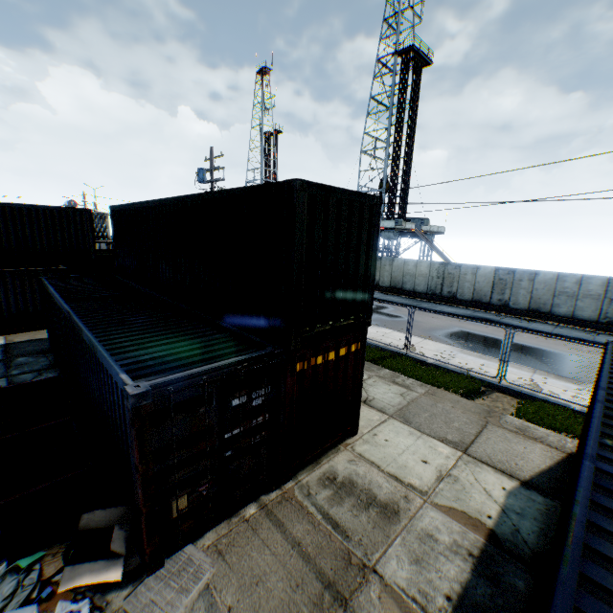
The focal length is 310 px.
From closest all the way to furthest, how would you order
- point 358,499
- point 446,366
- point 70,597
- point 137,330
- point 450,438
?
point 70,597
point 358,499
point 137,330
point 450,438
point 446,366

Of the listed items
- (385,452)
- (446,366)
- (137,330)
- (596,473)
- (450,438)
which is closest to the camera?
(596,473)

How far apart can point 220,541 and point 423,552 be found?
342cm

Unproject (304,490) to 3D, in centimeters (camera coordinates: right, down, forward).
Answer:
(-5, 377, 627)

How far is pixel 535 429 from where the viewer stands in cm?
870

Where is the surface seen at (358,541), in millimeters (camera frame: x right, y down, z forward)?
(898, 4046, 5273)

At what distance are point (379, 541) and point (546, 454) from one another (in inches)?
210

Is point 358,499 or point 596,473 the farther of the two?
point 358,499

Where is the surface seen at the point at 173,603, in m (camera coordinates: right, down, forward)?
(-1.85, 4.16, 4.29)

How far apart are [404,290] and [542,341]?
12196 millimetres

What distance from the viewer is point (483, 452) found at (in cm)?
766

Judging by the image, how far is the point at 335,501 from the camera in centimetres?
606

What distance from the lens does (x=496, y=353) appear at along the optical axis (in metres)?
15.1

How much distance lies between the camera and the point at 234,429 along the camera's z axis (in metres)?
5.30

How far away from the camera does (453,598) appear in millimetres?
4500

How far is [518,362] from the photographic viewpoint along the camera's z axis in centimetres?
1414

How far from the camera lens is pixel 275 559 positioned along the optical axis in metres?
4.92

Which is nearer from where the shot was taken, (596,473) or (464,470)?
(596,473)

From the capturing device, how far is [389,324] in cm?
1958

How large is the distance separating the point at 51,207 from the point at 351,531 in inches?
760

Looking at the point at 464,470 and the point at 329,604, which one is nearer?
the point at 329,604

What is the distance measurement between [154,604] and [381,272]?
28.2 metres

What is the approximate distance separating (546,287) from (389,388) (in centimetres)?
1722
